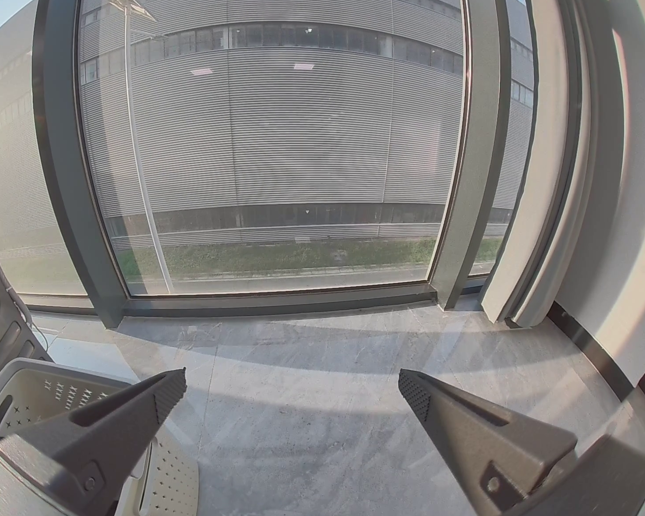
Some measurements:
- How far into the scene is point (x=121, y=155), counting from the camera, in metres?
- 0.562 m
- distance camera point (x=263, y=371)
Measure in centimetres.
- 67.1 cm
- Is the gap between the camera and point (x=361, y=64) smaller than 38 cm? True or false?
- false
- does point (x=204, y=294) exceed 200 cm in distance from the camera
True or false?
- false
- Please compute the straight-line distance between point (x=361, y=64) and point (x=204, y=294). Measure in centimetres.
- 105.0 cm
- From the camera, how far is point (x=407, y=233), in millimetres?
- 966 mm
